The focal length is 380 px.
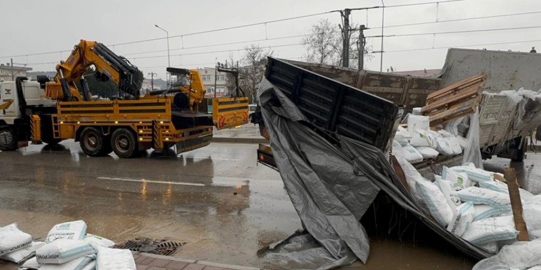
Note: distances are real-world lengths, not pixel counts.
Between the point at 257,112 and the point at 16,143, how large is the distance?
37.3ft

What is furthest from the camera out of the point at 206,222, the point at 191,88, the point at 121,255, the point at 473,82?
the point at 191,88

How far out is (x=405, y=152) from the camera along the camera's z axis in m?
5.05

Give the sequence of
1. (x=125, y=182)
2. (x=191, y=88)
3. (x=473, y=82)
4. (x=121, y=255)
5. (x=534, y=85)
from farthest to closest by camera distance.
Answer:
(x=191, y=88) > (x=534, y=85) > (x=125, y=182) > (x=473, y=82) > (x=121, y=255)

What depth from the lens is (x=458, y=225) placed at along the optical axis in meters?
4.07

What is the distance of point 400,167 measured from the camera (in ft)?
14.8

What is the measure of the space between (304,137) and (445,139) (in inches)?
106

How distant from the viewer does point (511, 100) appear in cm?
740

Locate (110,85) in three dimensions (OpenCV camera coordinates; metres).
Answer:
(-5.50, -1.70, 13.06)

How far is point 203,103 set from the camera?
1205 centimetres

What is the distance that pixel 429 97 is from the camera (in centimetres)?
776

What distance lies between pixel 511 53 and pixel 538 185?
3.76 meters

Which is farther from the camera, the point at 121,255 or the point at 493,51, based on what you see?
the point at 493,51

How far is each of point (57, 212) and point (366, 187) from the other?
495cm

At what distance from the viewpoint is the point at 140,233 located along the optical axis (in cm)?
517

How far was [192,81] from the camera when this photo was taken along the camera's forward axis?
37.6 ft

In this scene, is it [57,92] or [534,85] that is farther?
[57,92]

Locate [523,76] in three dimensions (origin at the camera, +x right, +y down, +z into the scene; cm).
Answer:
(637, -146, 988)

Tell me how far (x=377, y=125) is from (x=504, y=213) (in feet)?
5.40

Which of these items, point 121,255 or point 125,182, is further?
point 125,182

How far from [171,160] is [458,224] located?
840cm

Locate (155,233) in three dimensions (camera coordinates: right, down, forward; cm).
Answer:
(-156, 134, 515)

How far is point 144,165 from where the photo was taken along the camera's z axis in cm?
1011
